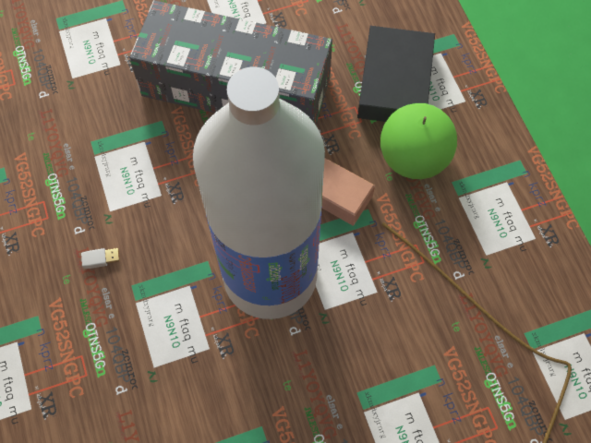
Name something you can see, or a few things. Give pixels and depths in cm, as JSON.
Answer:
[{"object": "USB stick", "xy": [99, 257], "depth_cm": 74.4}]

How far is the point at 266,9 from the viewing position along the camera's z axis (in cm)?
86.9

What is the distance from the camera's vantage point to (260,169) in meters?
0.495

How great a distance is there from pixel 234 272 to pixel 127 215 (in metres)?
0.179

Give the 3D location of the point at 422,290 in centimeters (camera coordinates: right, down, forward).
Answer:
(11.7, 6.4, 74.0)

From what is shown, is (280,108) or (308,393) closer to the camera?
(280,108)

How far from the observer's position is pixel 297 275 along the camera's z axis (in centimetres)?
64.7

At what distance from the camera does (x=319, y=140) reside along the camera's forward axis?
53.2cm

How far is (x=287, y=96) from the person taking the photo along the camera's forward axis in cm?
75.1

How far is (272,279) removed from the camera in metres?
0.631

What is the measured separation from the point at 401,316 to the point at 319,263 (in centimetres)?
9.0

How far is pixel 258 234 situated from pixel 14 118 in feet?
1.280

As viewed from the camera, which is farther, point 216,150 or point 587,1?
point 587,1

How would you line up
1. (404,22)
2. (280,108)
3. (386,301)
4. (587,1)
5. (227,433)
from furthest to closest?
(587,1) > (404,22) > (386,301) > (227,433) > (280,108)

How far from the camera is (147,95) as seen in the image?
0.820 m

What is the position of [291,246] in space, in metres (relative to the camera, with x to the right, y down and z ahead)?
(-0.003, 0.018, 0.583)

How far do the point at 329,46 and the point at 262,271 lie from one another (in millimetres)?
263

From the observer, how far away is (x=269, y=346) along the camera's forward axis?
0.719m
